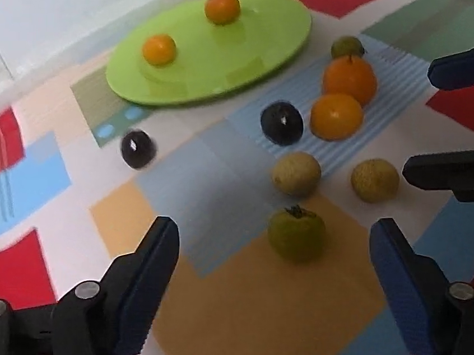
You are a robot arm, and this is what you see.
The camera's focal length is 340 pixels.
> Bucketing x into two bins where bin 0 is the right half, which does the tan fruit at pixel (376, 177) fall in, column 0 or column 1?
Column 0.
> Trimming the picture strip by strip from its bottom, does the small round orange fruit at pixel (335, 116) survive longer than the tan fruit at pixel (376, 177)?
Yes.
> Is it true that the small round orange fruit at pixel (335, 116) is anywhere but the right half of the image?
No.
